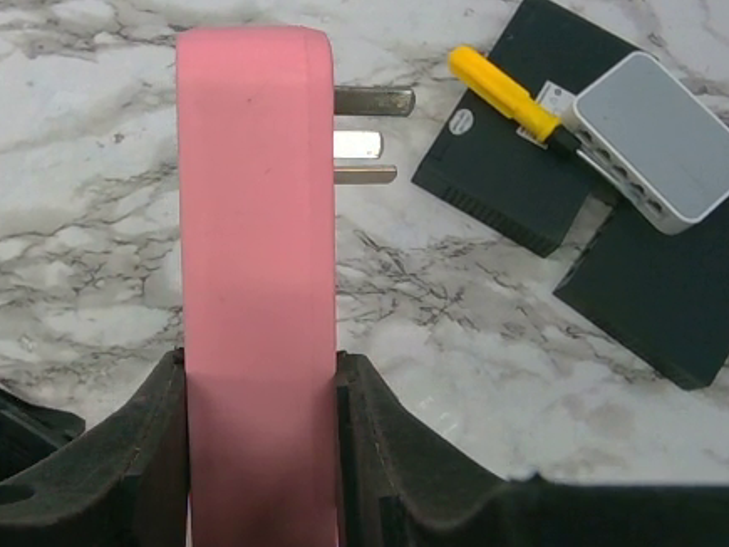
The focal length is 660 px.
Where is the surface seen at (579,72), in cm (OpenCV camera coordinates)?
(14.2, -13.3, 45.1)

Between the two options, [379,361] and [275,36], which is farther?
[379,361]

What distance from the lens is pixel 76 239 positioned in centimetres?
40.2

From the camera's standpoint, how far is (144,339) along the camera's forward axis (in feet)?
1.279

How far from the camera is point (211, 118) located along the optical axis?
0.119 meters

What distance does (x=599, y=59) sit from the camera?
455 mm

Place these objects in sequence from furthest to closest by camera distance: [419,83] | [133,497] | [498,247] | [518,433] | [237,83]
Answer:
[419,83]
[498,247]
[518,433]
[237,83]
[133,497]

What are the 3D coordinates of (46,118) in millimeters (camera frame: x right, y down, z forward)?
(-213, -104, 423)

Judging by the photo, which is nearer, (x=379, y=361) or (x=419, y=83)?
(x=379, y=361)

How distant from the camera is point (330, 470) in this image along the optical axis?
129 millimetres

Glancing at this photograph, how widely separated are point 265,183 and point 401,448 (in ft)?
0.185

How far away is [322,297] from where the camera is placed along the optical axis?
0.412 feet

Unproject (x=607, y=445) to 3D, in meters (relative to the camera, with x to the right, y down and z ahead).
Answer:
(0.146, 0.104, 0.407)

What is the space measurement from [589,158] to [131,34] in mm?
318

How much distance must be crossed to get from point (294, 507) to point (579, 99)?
1.175ft

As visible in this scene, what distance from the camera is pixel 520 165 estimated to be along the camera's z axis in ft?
1.398

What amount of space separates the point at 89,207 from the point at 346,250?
16.7 centimetres

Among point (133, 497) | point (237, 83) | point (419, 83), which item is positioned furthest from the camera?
point (419, 83)

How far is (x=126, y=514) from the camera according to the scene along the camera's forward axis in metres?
0.078

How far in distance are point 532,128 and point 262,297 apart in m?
0.337

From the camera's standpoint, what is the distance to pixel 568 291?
420 millimetres

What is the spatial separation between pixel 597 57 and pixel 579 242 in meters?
0.126

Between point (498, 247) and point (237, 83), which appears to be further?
point (498, 247)
